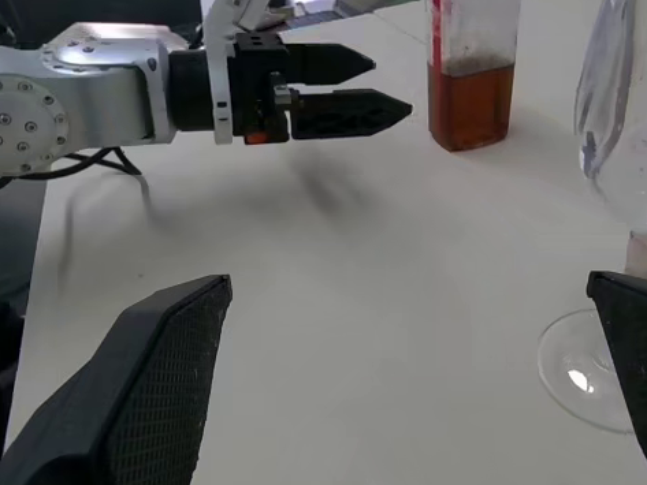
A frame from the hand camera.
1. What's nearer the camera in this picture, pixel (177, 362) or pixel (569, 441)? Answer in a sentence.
Between pixel (569, 441) and pixel (177, 362), the nearer to the camera turns out to be pixel (177, 362).
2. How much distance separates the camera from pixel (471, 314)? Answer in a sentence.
The photo places pixel (471, 314) at a depth of 26.4 cm.
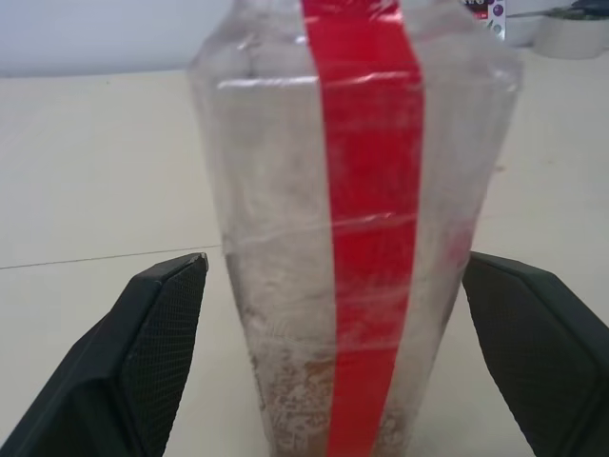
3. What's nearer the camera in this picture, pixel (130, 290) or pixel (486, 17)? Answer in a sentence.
Between pixel (486, 17) and pixel (130, 290), the nearer to the camera turns out to be pixel (130, 290).
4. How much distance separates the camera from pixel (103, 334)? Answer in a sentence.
The photo places pixel (103, 334) at a depth of 6.2 cm.
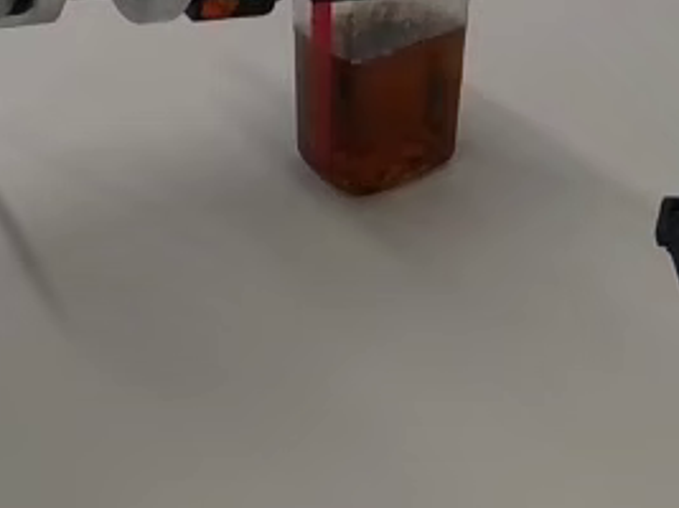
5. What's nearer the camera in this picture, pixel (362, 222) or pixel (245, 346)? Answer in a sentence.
Between pixel (245, 346) and pixel (362, 222), the nearer to the camera turns out to be pixel (245, 346).
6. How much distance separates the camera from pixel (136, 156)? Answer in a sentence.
The photo places pixel (136, 156) at a depth of 38.9 cm.
